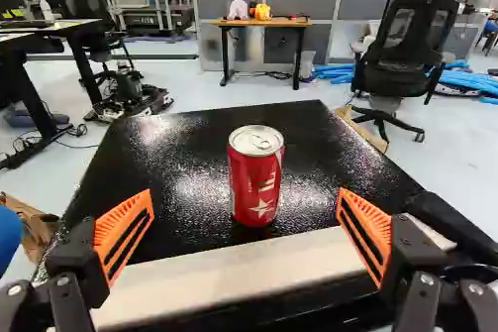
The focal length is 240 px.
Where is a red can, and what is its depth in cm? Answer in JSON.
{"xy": [255, 145], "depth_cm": 22.8}
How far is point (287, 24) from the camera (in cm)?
235.9
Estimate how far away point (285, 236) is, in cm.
26.0
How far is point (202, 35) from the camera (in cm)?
316.2
